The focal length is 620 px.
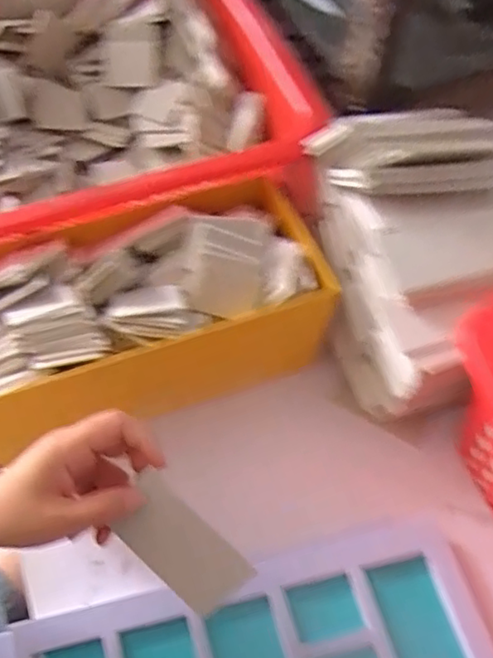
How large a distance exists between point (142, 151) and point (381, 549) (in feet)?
1.501

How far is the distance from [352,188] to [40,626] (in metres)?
0.416

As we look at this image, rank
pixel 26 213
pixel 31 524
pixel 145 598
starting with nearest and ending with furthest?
pixel 31 524
pixel 145 598
pixel 26 213

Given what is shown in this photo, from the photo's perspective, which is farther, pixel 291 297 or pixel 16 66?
pixel 16 66

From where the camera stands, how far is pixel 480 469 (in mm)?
515

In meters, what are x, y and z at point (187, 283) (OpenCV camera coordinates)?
(-0.051, -0.035, 0.524)

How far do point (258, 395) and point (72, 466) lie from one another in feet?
0.995

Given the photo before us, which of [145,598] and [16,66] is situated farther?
[16,66]

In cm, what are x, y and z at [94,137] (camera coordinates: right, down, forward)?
(-16.3, -19.7, 67.8)

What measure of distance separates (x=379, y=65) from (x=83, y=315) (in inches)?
14.28

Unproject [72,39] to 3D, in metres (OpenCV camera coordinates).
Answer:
(-0.190, -0.304, 0.703)

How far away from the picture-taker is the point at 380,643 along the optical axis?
0.443 metres

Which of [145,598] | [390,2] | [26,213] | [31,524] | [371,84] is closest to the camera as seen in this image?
[31,524]

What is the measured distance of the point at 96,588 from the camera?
1.549 ft

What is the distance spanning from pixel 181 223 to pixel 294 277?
10.5 cm

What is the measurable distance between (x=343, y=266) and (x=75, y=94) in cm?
35.9

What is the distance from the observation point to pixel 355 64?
25.68 inches

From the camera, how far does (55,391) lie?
45.7cm

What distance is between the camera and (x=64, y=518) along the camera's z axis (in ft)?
1.164

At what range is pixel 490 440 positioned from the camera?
0.478 meters

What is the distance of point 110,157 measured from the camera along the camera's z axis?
67.9 cm

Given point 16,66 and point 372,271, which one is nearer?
point 372,271

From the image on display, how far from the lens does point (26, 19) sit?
0.680 metres
